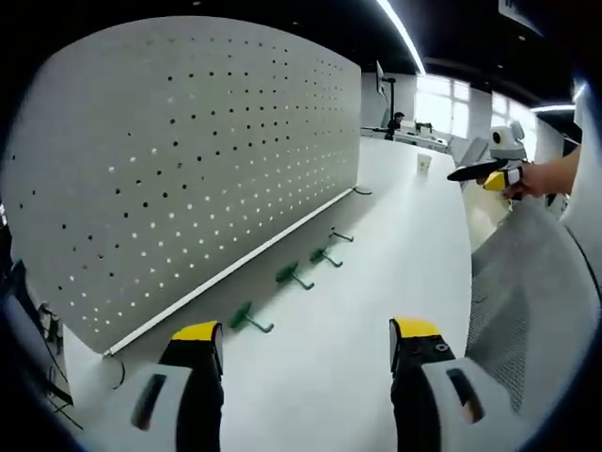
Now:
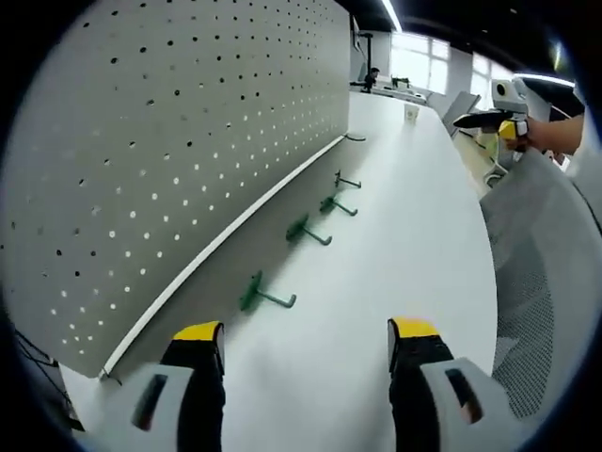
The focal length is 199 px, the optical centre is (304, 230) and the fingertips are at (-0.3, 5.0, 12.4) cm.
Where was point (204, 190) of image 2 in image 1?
[217, 234]
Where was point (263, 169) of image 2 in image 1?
[268, 221]
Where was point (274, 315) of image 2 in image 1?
[254, 338]
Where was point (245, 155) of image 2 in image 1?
[251, 209]
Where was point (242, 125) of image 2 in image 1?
[250, 185]
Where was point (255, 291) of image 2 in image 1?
[244, 316]
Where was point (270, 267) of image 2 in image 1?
[258, 301]
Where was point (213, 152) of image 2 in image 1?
[225, 205]
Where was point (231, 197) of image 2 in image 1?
[238, 241]
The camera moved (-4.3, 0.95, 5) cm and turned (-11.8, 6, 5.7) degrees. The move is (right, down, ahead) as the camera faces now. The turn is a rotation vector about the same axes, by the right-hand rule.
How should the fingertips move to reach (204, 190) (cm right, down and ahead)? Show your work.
In image 1: (217, 234)
Lens distortion: too large to triangulate
Depth: about 18.8 cm
Right of the camera: about -10.5 cm
Down from the camera: about -4.2 cm
From the fingertips = (right, down, depth) - fingertips = (-10.5, -4.2, 18.8) - (-0.3, 5.0, 12.4) = (-10.2, -9.2, 6.4) cm
Would closing now pinch that exact spot? no
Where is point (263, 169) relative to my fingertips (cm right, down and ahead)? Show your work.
In image 1: (268, 221)
Lens distortion: small
With the camera's turn undone = (268, 221) rotated by (11.8, -6, -5.7) degrees = (242, 183)
Disparity in x = 242 - 263 = -21 px
Pixels from centre = 242 - 304 = -62 px
Depth = (focal length * move right - pixels from centre * move ahead) / disparity = (199 * (-4.3) - (-62) * 5) / (-21) = (-855.7 - (-310)) / (-21) = -545.7 / (-21) = 26.0 cm
Right of the camera: about -5.5 cm
Down from the camera: about -8.3 cm
From the fingertips = (right, down, depth) - fingertips = (-5.5, -8.3, 26.0) - (-0.3, 5.0, 12.4) = (-5.2, -13.3, 13.6) cm
Would closing now pinch that exact spot? no
